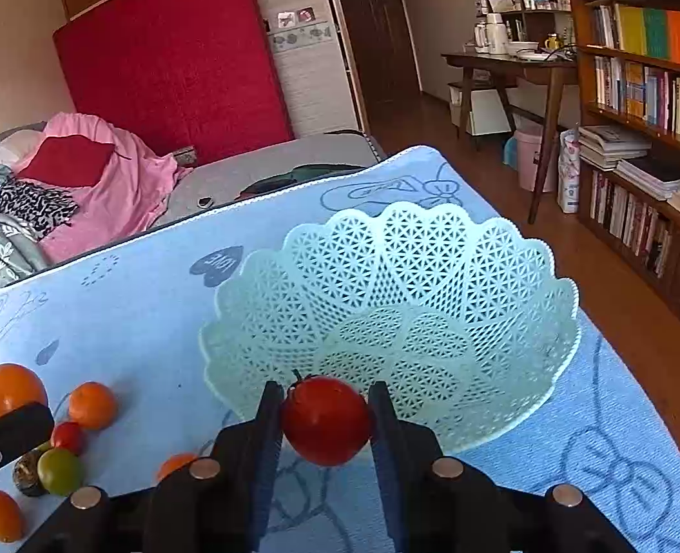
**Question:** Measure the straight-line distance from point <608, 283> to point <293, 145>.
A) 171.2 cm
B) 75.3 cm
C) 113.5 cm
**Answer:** A

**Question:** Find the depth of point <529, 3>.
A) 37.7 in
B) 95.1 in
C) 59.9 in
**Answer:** C

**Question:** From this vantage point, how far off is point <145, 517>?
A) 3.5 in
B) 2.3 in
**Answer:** B

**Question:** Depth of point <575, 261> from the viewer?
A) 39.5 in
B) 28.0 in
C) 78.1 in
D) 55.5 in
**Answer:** D

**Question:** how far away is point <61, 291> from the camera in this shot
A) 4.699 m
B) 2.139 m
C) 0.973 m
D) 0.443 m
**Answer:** D

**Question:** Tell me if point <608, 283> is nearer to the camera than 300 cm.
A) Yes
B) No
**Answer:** A

